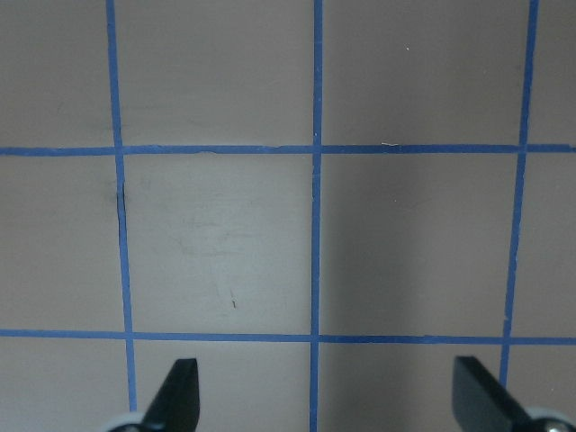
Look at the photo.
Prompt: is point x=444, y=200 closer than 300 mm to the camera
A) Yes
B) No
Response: B)

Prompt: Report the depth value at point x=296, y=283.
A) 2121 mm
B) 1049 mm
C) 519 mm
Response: C)

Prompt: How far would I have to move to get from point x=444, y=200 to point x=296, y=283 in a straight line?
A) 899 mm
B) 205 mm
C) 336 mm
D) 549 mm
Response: B)

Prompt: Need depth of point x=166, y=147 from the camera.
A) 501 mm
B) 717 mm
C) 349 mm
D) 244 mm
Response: A)

